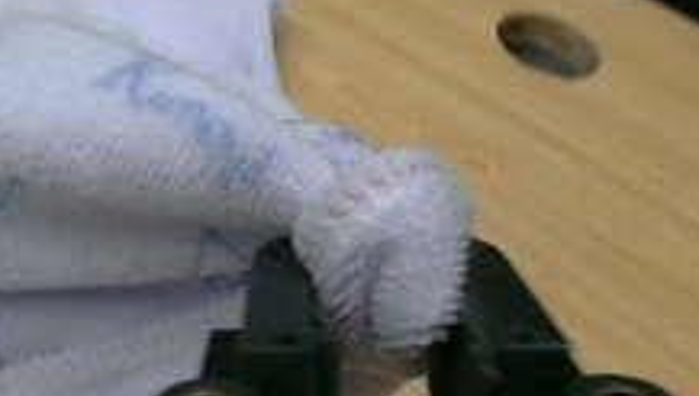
Please verify whether the lens is less than 20 cm from point [455, 352].
Yes
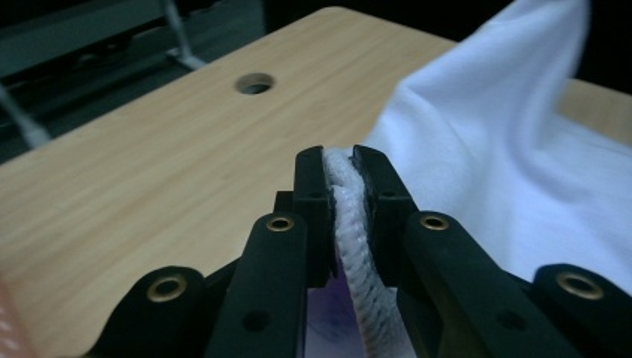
Please verify whether the lens is less than 320 cm from point [134, 69].
Yes
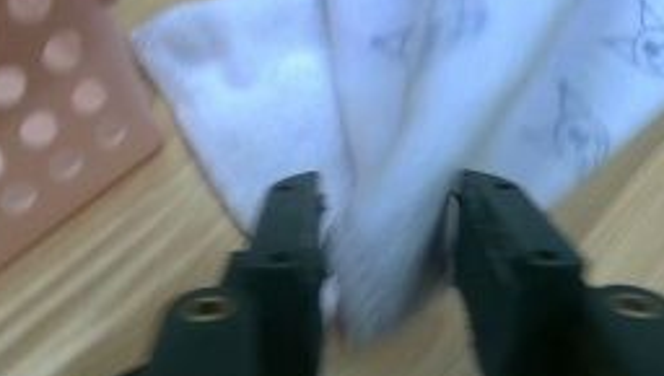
Please verify whether the lens is less than 24 cm from point [654, 79].
Yes
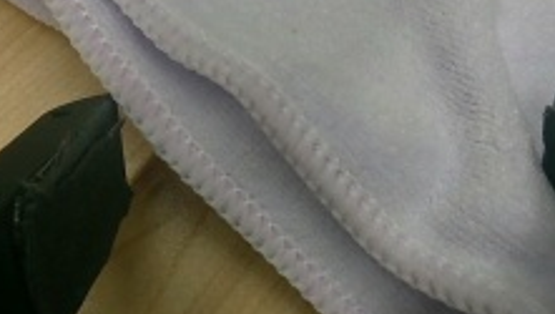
Please verify whether the lens is less than 20 cm from point [6, 41].
Yes
